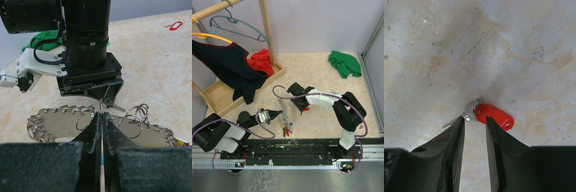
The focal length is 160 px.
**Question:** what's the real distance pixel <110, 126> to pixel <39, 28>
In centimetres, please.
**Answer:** About 13 centimeters apart.

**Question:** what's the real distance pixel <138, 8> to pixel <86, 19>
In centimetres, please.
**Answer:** About 57 centimeters apart.

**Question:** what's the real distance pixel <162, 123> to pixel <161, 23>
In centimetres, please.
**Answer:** About 41 centimeters apart.

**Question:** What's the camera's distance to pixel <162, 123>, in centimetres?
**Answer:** Somewhere near 26 centimeters.

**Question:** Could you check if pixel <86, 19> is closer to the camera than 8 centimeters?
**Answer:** No.

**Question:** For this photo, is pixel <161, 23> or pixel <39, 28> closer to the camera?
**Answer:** Pixel <39, 28>, I think.

